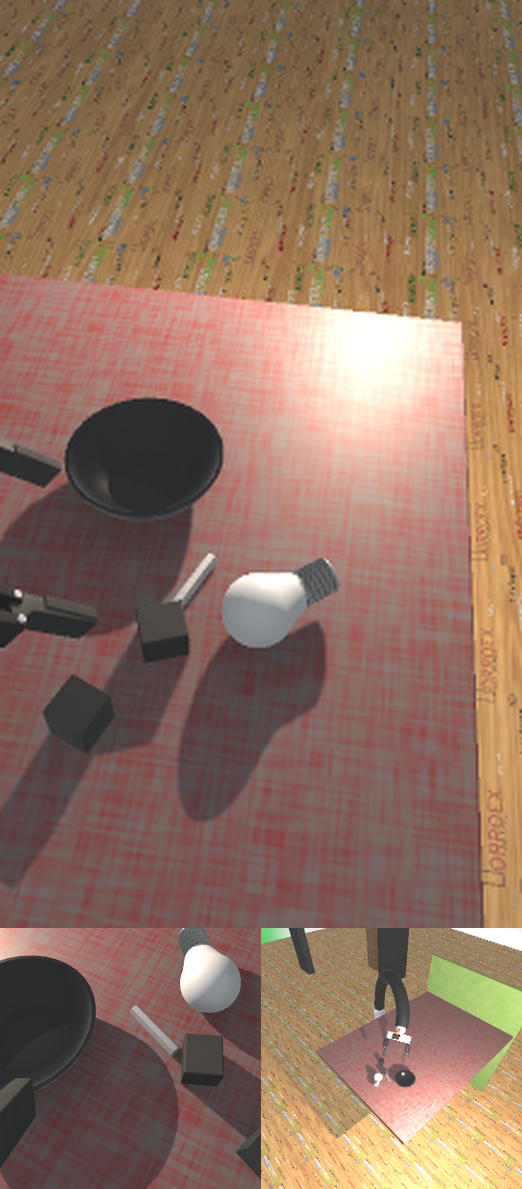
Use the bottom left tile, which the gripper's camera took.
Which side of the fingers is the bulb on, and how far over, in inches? right by 1.6 inches
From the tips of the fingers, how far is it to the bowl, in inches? 6.3 inches
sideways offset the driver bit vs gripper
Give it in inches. right by 0.1 inches
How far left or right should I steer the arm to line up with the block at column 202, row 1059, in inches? right by 1.4 inches
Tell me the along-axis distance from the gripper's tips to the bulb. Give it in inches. 3.7 inches
